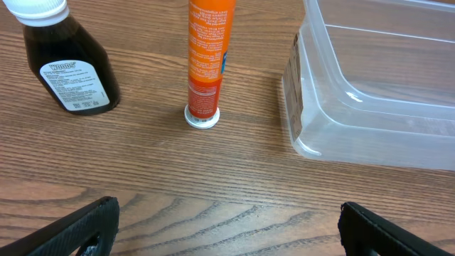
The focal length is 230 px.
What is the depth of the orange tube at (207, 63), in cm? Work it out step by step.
Real span ≈ 2.6 cm
Endpoints: (188, 63), (225, 64)
Apparent span = √((225 - 188)² + (64 - 63)²) = 37 px
Depth = focal length · real span / apparent span = 230 · 2.6 / 37 = 16.2 cm
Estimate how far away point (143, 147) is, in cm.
20.4
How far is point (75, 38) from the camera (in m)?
0.155
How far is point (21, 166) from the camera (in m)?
0.180
